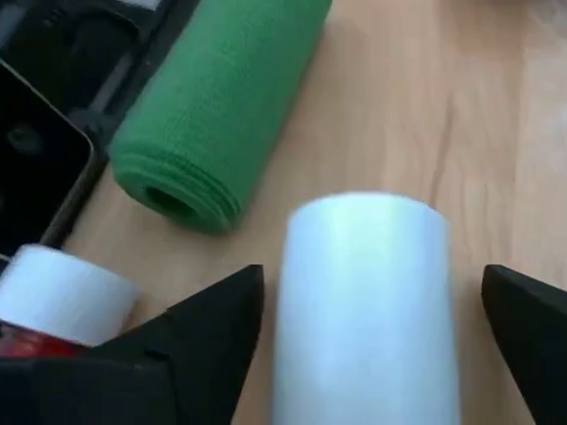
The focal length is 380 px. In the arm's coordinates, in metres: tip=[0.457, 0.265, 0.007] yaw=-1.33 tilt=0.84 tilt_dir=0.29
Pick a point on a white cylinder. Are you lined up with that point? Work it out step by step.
White cylinder: pixel (363, 312)
Where the gripper would land, going straight down: (372, 279)
Gap right in the picture ~ -0.003 m
Gap up in the picture ~ -0.016 m
Picture right, in the arm's axes = (cos(yaw), sin(yaw)) = (cos(-1.33), sin(-1.33)) = (0.238, -0.971)
Picture up, in the arm's axes = (-sin(yaw), cos(yaw)) = (0.971, 0.238)
Move = gap right * picture right + gap up * picture up = -0.003 * (0.238, -0.971) + (-0.016) * (0.971, 0.238) = (-0.016, -0.001) m
Target = tip + move = (0.457, 0.265) + (-0.016, -0.001) = (0.441, 0.264) m
Distance to move = sqrt((-0.016)**2 + (-0.001)**2) = 0.016 m
Lined up (within 0.02 m)? 0.016 < 0.02, so yes
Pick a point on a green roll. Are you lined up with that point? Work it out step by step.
Green roll: pixel (221, 112)
Where the gripper would land, going straight down: (372, 279)
Gap right in the picture ~ -0.038 m
Gap up in the picture ~ 0.036 m
Picture right, in the arm's axes = (cos(yaw), sin(yaw)) = (cos(-1.33), sin(-1.33)) = (0.238, -0.971)
Picture up, in the arm's axes = (-sin(yaw), cos(yaw)) = (0.971, 0.238)
Move = gap right * picture right + gap up * picture up = -0.038 * (0.238, -0.971) + 0.036 * (0.971, 0.238) = (0.026, 0.045) m
Target = tip + move = (0.457, 0.265) + (0.026, 0.045) = (0.483, 0.310) m
Distance to move = sqrt(0.026**2 + 0.045**2) = 0.052 m
Lined up (within 0.02 m)? 0.052 >= 0.02, so no
